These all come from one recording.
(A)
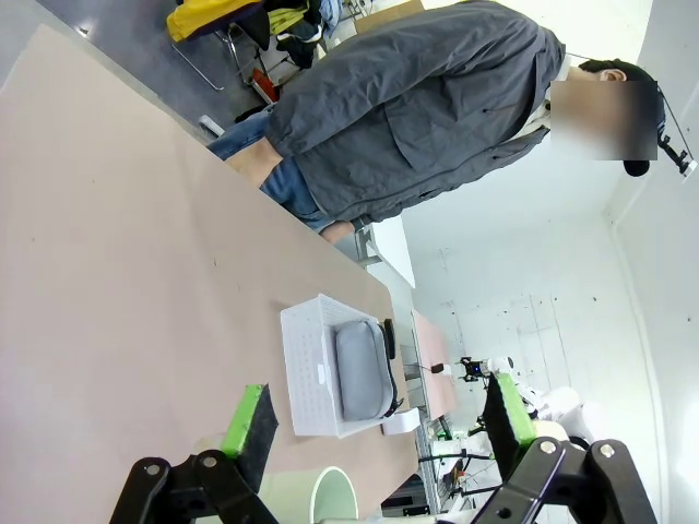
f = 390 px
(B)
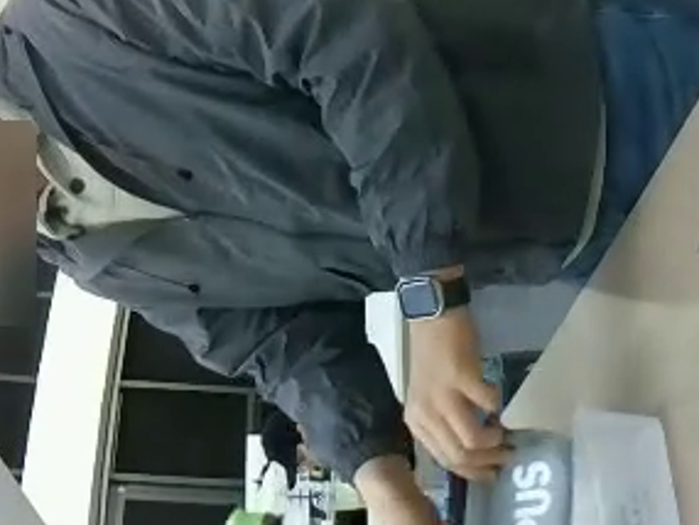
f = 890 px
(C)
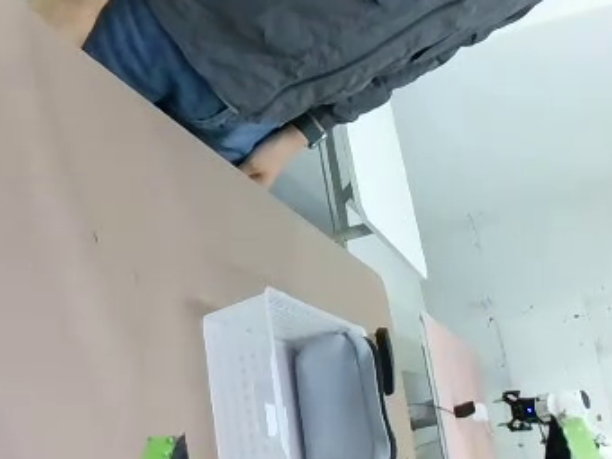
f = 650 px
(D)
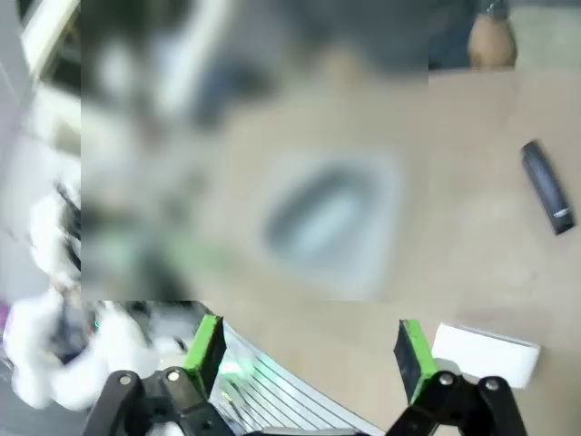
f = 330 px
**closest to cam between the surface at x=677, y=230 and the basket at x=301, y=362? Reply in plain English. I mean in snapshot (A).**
the basket at x=301, y=362

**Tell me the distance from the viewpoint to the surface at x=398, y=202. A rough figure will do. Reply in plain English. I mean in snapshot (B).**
731 millimetres, roughly.

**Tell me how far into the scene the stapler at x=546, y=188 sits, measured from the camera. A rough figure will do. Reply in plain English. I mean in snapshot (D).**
Its depth is about 302 millimetres.

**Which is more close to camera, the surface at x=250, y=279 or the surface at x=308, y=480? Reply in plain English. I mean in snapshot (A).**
The nearer one is the surface at x=308, y=480.

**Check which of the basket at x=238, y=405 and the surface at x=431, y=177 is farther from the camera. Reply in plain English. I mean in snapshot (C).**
The surface at x=431, y=177 is more distant.

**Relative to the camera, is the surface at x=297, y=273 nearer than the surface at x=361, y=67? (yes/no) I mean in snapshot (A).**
no

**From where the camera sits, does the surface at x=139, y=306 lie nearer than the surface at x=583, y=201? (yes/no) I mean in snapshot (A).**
yes

